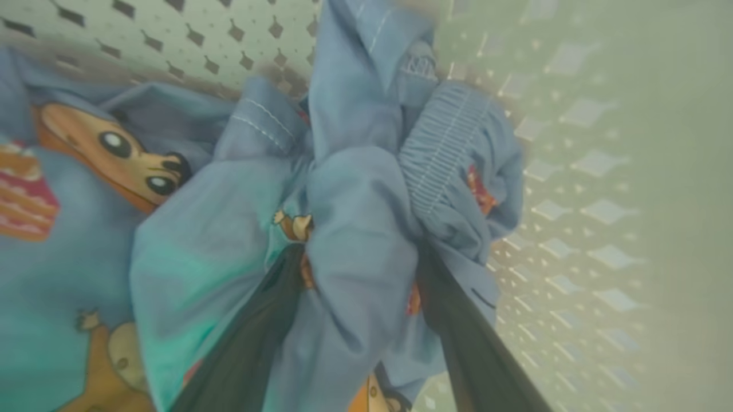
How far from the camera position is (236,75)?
116 mm

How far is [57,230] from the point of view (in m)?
0.083
